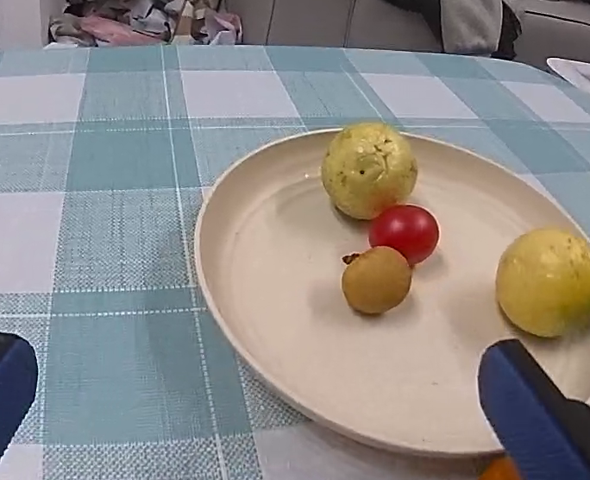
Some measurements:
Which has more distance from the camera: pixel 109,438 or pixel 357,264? pixel 357,264
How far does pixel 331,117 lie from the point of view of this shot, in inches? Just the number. 16.4
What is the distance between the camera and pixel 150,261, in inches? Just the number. 10.7
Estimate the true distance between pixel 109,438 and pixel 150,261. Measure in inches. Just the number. 4.1
